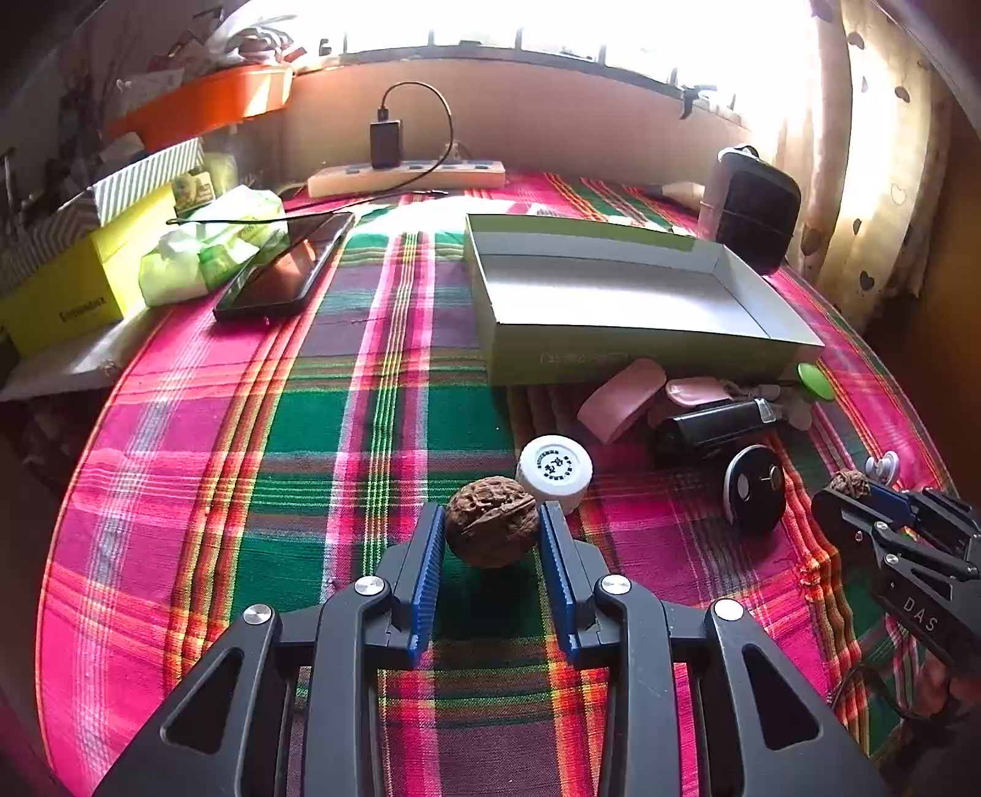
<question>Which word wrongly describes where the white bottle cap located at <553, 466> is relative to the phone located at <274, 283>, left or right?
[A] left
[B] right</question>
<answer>[A]</answer>
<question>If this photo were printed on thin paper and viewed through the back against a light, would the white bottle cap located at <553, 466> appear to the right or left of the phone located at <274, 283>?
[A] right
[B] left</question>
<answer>[B]</answer>
